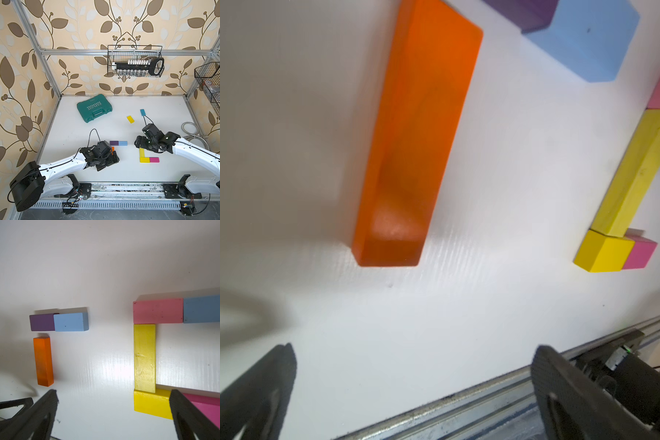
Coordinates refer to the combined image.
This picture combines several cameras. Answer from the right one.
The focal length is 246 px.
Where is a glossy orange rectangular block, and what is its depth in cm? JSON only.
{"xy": [417, 133], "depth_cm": 9.0}
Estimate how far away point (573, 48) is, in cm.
10.8
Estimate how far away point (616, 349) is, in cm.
33.9
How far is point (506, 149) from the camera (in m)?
0.128
